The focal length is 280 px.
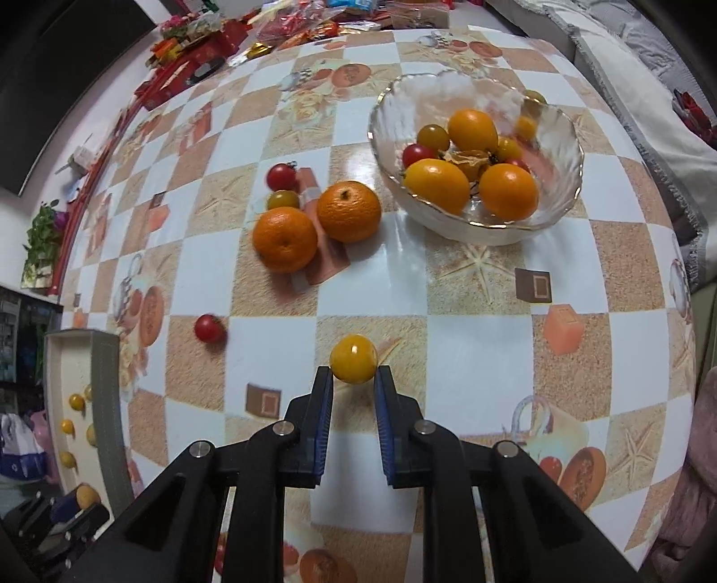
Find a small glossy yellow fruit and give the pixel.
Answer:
(353, 358)

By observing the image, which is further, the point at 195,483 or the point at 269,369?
the point at 269,369

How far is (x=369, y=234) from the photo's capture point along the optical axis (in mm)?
152

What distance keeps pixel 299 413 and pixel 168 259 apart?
0.201 metres

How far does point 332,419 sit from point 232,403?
69 millimetres

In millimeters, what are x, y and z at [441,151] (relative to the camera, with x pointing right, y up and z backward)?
(57, 99, -149)

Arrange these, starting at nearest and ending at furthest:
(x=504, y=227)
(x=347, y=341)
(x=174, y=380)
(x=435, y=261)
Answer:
(x=504, y=227) < (x=347, y=341) < (x=435, y=261) < (x=174, y=380)

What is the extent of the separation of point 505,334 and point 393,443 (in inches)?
3.90

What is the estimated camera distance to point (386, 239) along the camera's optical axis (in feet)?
0.531

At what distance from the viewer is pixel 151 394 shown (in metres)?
0.179

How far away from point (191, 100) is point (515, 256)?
472 millimetres

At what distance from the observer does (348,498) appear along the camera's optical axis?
0.133m

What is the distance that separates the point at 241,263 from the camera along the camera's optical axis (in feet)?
0.595

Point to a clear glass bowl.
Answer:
(474,224)

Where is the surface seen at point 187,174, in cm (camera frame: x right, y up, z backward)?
(-17.2, 13.8, -22.6)

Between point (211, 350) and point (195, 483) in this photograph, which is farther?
point (211, 350)

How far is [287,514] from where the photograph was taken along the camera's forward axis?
0.137 metres

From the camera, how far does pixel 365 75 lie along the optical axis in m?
0.204

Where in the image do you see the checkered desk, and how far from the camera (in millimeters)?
(471, 340), 139 millimeters

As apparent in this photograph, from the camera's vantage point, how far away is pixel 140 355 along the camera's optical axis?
190mm
